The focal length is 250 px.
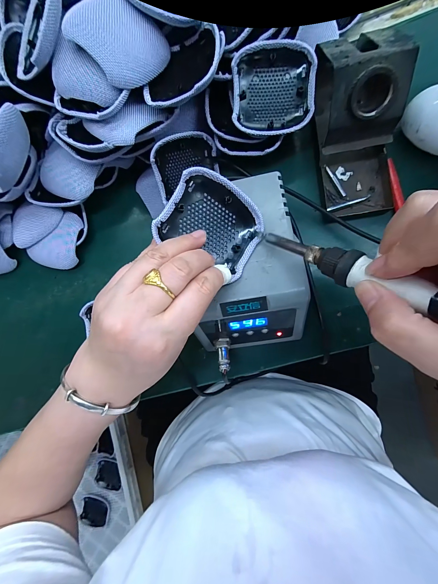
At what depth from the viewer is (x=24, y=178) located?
297 millimetres

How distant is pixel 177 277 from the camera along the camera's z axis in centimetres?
15.4

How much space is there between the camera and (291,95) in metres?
0.25

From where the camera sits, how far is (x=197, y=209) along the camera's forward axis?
206mm

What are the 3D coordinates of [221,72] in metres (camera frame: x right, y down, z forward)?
(0.003, -0.220, 0.248)

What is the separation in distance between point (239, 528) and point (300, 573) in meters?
0.04

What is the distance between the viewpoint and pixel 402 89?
0.22 m

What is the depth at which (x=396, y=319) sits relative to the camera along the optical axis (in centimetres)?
11.9

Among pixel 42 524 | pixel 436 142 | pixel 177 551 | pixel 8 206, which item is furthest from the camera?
pixel 8 206

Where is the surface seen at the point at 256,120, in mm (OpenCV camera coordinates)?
(40, -181, 260)

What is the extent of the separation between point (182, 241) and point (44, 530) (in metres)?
0.28

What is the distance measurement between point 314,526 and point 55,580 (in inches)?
8.16

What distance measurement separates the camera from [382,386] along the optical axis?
1.501 feet

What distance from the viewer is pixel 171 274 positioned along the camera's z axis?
6.03 inches

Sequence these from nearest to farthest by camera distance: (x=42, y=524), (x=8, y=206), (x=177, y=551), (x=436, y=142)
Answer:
(x=177, y=551) → (x=42, y=524) → (x=436, y=142) → (x=8, y=206)

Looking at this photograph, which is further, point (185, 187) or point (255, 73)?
point (255, 73)

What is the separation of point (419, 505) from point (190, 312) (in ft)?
0.75

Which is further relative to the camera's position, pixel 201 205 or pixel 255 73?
pixel 255 73

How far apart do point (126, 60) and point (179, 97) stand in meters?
0.06

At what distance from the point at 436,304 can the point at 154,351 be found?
151 mm

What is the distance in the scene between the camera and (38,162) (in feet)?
1.01

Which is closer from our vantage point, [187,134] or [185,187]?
[185,187]

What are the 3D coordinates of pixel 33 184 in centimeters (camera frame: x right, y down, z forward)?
(-23.4, -13.6, 31.3)
